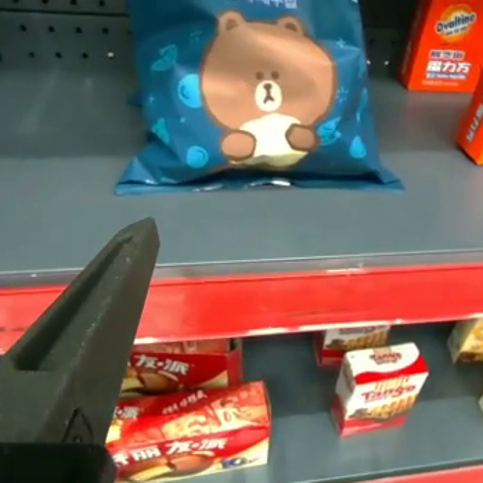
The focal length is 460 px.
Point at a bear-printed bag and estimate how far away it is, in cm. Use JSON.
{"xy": [251, 64], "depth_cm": 29.2}
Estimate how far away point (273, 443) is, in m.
0.62
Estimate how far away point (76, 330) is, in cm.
8.4
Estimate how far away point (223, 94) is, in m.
0.30
